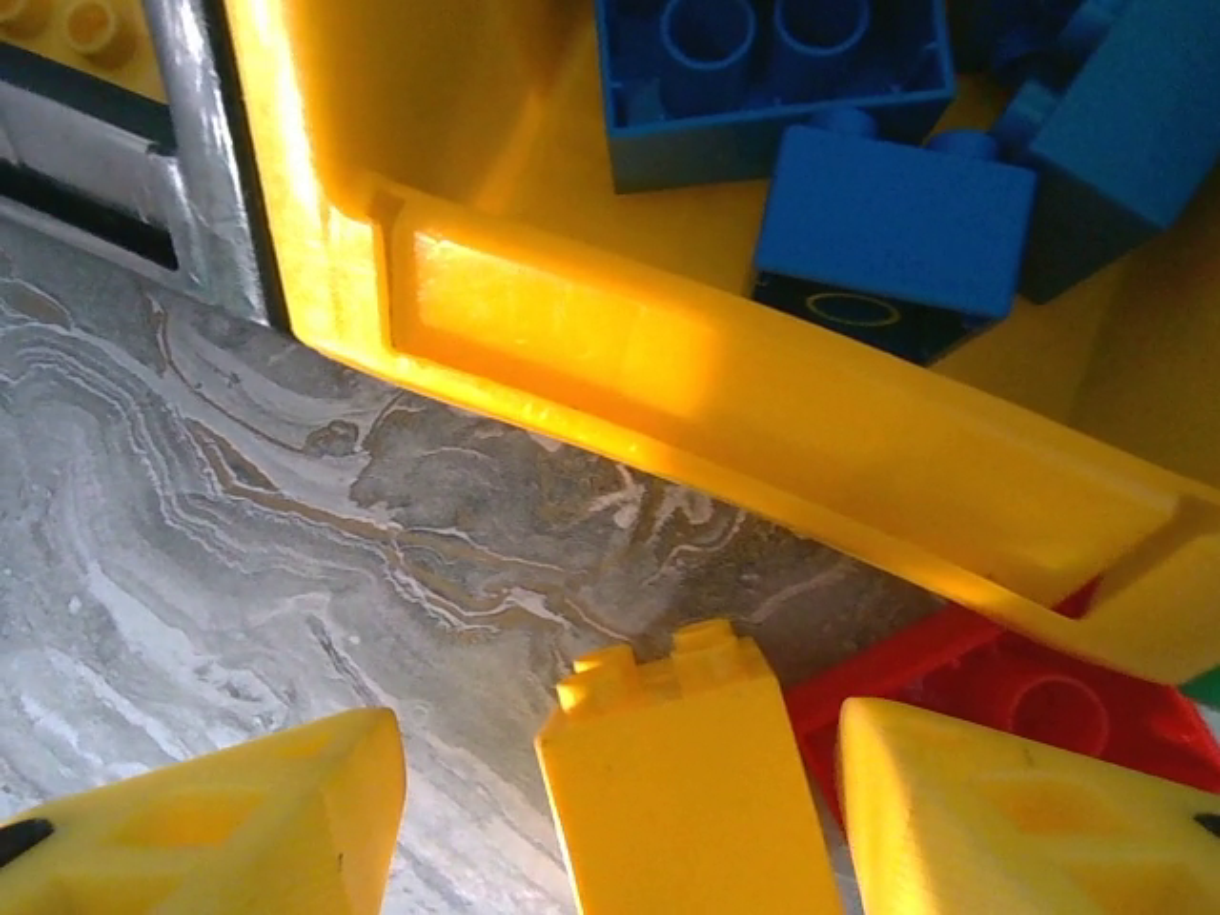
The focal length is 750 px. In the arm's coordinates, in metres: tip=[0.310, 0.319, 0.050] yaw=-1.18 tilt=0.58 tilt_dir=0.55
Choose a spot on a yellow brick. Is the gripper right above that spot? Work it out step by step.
Yellow brick: at (677, 782)
Where the gripper would land: (621, 740)
Error right in the picture ≈ 0.007 m
Error up in the picture ≈ -0.005 m
Picture right, in the arm's axes = (cos(yaw), sin(yaw)) = (cos(-1.18), sin(-1.18)) = (0.381, -0.925)
Picture up, in the arm's axes = (-sin(yaw), cos(yaw)) = (0.925, 0.381)
Move = error right * picture right + error up * picture up = 0.007 * (0.381, -0.925) + (-0.005) * (0.925, 0.381) = (-0.002, -0.008) m
Target = tip + move = (0.310, 0.319) + (-0.002, -0.008) = (0.308, 0.311) m
Distance to move = sqrt((-0.002)^2 + (-0.008)^2) = 0.008 m
Lined up (within 0.02 m)? 0.008 < 0.02, so yes
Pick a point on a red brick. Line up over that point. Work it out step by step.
Red brick: at (1011, 696)
Where the gripper would land: (621, 740)
Error right in the picture ≈ 0.051 m
Error up in the picture ≈ 0.004 m
Picture right, in the arm's axes = (cos(yaw), sin(yaw)) = (cos(-1.18), sin(-1.18)) = (0.381, -0.925)
Picture up, in the arm's axes = (-sin(yaw), cos(yaw)) = (0.925, 0.381)
Move = error right * picture right + error up * picture up = 0.051 * (0.381, -0.925) + 0.004 * (0.925, 0.381) = (0.023, -0.046) m
Target = tip + move = (0.310, 0.319) + (0.023, -0.046) = (0.333, 0.273) m
Distance to move = sqrt(0.023^2 + (-0.046)^2) = 0.051 m
Already lined up (within 0.02 m)? 0.051 >= 0.02, so no
